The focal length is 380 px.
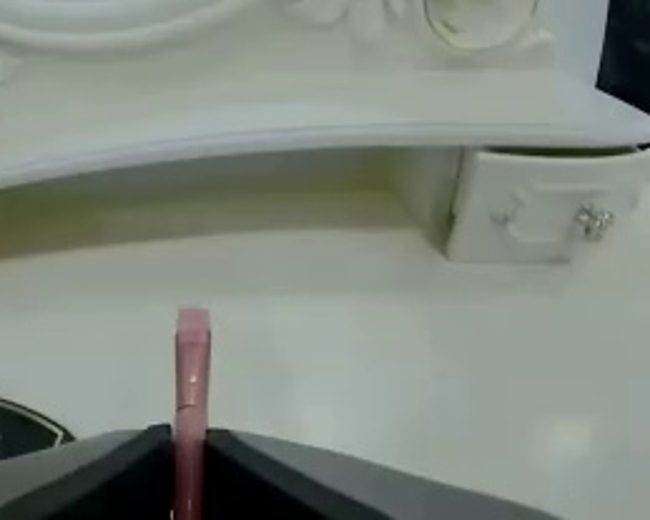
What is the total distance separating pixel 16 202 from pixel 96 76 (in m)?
0.152

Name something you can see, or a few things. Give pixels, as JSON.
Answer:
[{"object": "slim pink stick", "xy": [184, 418]}]

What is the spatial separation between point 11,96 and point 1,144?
0.188 feet

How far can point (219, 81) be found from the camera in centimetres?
27.5

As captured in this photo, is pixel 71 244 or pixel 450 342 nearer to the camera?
pixel 450 342

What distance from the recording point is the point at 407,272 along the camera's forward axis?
0.256m

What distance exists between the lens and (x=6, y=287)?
0.215 m

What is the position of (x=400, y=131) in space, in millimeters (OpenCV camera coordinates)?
(44, -70, 215)

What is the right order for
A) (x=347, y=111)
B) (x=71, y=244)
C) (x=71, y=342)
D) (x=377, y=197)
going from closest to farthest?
(x=71, y=342), (x=347, y=111), (x=71, y=244), (x=377, y=197)

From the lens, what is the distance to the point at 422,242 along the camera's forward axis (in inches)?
11.02

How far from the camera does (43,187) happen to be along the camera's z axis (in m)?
0.282

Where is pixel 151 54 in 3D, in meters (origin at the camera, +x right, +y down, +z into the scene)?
(-0.124, -0.162, 0.249)

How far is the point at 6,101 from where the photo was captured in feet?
0.766

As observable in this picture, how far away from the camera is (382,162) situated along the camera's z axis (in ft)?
1.083

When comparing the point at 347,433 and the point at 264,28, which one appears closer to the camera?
the point at 347,433

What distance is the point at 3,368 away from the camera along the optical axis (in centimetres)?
16.6

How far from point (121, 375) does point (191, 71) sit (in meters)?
0.231

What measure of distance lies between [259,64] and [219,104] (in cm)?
5.7
